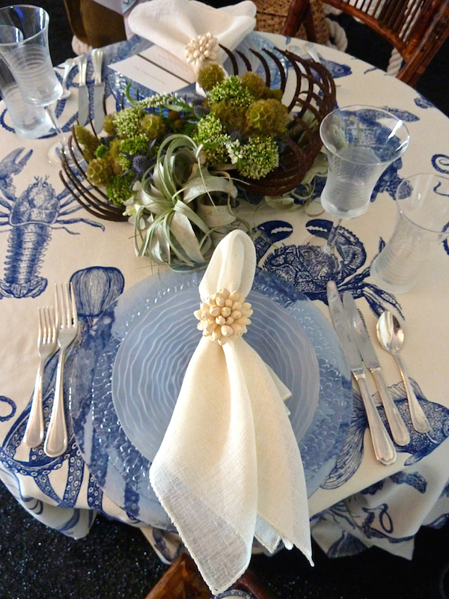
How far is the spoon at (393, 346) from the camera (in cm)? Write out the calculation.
Opposite edges: (381, 313), (429, 430)
True size across the line of sight ≈ 15.2 cm
Size in pixels = √((429 − 381)² + (430 − 313)²) = 126 px
Focal length ≈ 430 px
Depth = focal length × true size / size in pixels = 430 × 15.2 / 126 = 51.9 cm
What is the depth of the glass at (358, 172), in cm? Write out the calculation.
Opposite edges: (329, 113), (330, 249)
True size across the line of sight ≈ 16.4 cm
Size in pixels = √((330 − 329)² + (249 − 113)²) = 136 px
Depth = focal length × true size / size in pixels = 430 × 16.4 / 136 = 51.9 cm
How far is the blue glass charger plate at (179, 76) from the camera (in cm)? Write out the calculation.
Opposite edges: (109, 68), (271, 60)
True size across the line of sight ≈ 29.8 cm
Size in pixels = √((271 − 109)² + (68 − 60)²) = 162 px
Depth = focal length × true size / size in pixels = 430 × 29.8 / 162 = 79.1 cm
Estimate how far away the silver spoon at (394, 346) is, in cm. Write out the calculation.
Opposite edges: (382, 312), (423, 434)
True size across the line of sight ≈ 15.3 cm
Size in pixels = √((423 − 382)² + (434 − 312)²) = 129 px
Depth = focal length × true size / size in pixels = 430 × 15.3 / 129 = 51.0 cm
